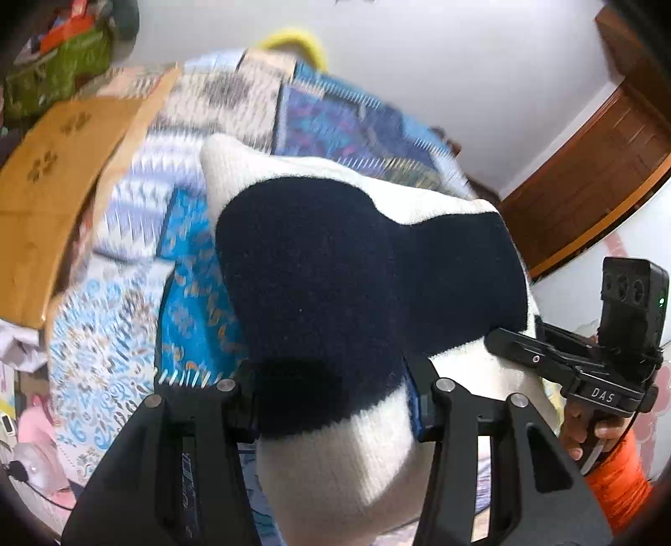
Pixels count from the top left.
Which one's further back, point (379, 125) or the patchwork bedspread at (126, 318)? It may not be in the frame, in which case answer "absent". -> point (379, 125)
